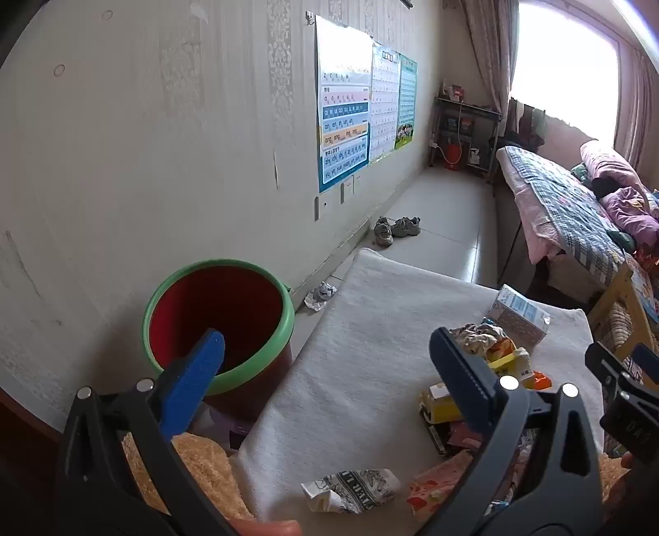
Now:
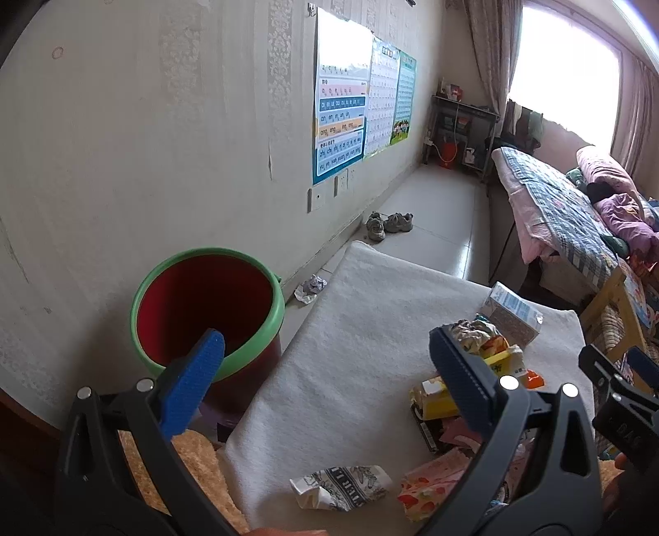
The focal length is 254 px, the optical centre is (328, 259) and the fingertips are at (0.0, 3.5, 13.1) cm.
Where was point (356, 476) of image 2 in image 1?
[366, 480]
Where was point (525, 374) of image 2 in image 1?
[532, 376]
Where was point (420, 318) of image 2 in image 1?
[428, 323]
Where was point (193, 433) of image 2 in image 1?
[206, 440]
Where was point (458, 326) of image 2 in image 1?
[465, 330]
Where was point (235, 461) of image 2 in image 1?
[248, 467]
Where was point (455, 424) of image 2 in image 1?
[463, 427]
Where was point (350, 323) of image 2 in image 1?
[359, 330]
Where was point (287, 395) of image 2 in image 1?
[298, 402]
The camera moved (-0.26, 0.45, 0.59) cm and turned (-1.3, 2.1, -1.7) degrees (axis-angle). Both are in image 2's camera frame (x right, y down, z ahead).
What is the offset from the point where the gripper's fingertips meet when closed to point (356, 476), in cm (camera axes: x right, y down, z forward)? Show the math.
Same point in image 1: (366, 480)
Lens distortion: too large to triangulate
Estimated depth ~ 17.6 cm
Right of the camera ~ 2.7 cm
Down from the camera ~ 21.0 cm
Offset = (right, down, depth) - fingertips = (2.7, 21.0, 17.6) - (0.0, 3.5, 13.1) = (2.7, 17.5, 4.5) cm
Is that point where the fingertips would close? no
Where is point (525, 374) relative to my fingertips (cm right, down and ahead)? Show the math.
Same point in image 1: (532, 376)
Lens distortion: too large to triangulate
Estimated depth ~ 17.6 cm
Right of the camera ~ 19.8 cm
Down from the camera ~ 11.6 cm
Offset = (right, down, depth) - fingertips = (19.8, 11.6, 17.6) - (0.0, 3.5, 13.1) = (19.8, 8.1, 4.5) cm
Is that point where the fingertips would close? no
